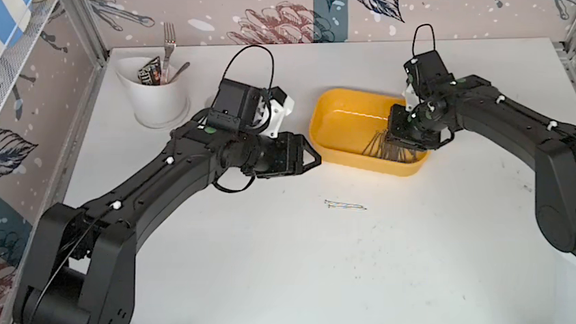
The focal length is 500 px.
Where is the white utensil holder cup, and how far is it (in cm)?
(156, 104), 101.9 cm
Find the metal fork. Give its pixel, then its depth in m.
(167, 30), 1.073 m
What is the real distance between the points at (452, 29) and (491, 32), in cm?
10.4
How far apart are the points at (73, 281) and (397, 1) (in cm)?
94.3
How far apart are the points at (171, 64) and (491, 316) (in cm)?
78.7
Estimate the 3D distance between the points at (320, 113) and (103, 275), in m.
0.652
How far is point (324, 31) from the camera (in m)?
1.261
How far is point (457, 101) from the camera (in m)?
0.727
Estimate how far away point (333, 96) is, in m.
1.074
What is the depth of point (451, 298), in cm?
85.9
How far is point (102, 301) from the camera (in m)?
0.448
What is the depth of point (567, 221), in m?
0.543
